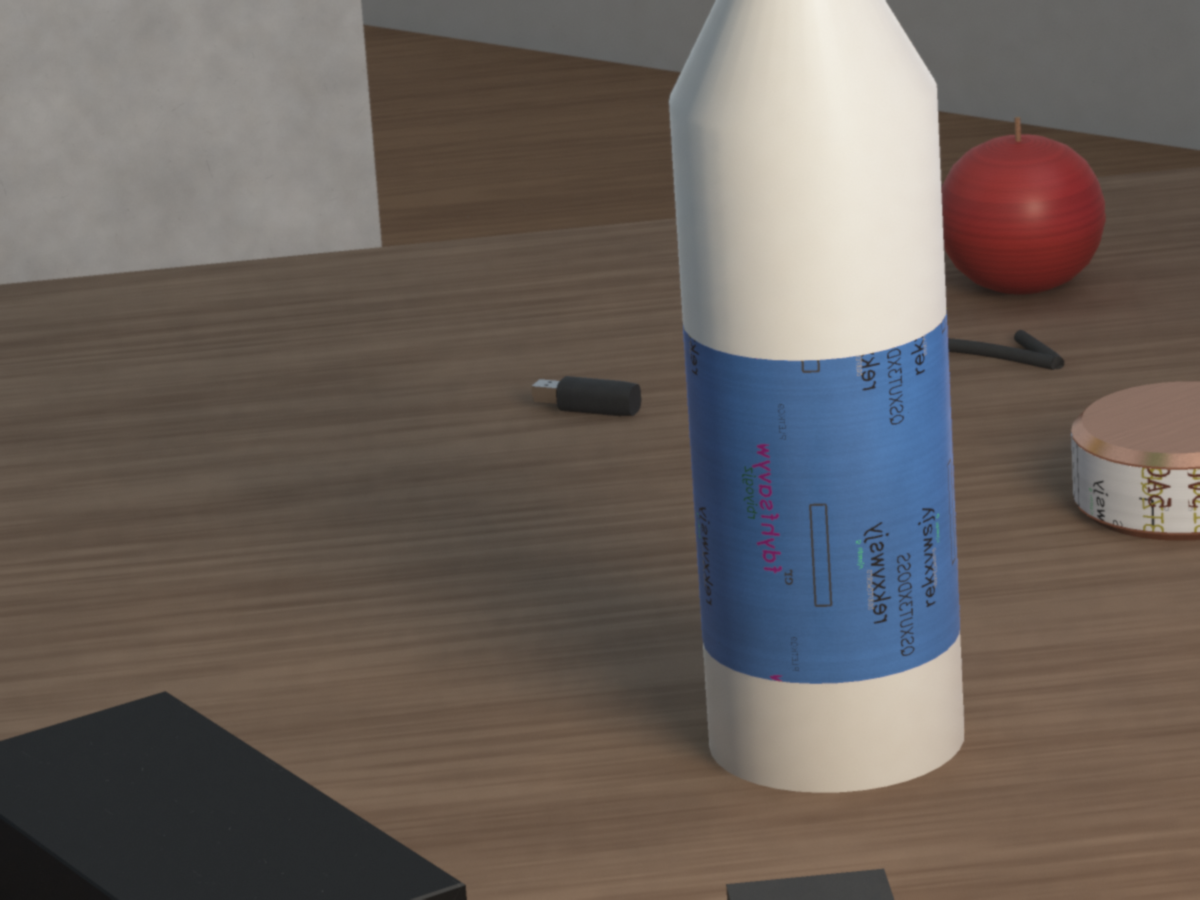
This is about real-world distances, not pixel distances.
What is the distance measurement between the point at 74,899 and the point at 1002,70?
11.787 ft

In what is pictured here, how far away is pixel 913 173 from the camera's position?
1.659 meters

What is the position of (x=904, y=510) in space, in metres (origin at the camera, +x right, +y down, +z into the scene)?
(0.101, 0.020, 1.693)

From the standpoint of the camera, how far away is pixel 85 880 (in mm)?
1585

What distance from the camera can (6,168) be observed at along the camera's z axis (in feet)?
10.968

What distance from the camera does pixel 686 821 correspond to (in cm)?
170.6

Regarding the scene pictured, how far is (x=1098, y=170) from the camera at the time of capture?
4.955 metres

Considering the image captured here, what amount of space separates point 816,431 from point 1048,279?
0.502m

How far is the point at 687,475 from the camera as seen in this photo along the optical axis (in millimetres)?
2005

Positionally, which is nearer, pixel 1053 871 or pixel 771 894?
pixel 771 894

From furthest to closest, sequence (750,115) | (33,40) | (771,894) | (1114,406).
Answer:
1. (33,40)
2. (1114,406)
3. (750,115)
4. (771,894)

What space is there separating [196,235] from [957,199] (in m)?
1.288

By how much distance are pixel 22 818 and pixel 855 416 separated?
0.300 m

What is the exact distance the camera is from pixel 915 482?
66.65 inches

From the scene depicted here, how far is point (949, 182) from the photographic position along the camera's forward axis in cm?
216.5

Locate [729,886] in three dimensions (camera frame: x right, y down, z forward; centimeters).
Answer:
(3.9, 13.2, 154.7)
